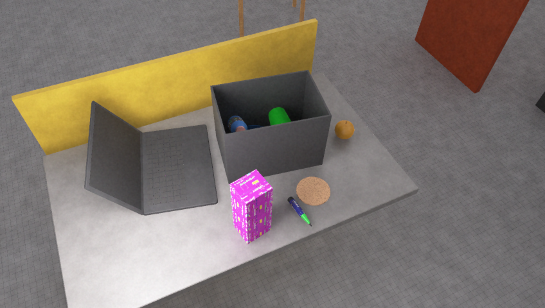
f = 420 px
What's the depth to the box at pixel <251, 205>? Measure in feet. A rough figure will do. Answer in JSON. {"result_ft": 3}
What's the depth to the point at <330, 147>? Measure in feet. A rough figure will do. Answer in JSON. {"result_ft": 4}
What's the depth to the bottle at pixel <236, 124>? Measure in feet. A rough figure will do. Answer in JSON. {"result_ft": 4}
